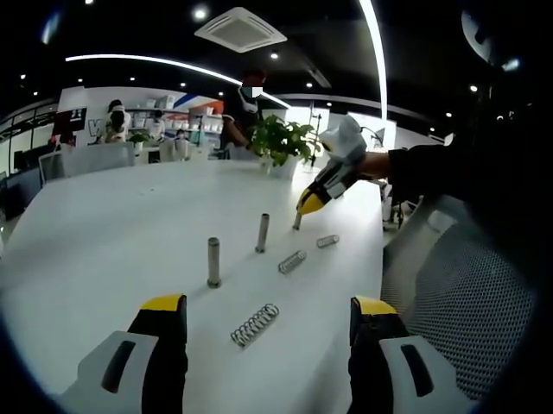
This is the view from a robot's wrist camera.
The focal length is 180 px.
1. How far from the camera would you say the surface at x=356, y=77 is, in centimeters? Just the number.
293.2
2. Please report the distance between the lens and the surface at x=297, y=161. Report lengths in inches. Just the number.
36.6
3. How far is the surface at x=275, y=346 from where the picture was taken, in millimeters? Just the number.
129
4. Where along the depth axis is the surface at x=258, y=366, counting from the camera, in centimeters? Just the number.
10.8
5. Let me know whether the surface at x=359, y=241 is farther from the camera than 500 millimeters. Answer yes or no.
no
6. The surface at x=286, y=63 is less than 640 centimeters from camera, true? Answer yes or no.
yes
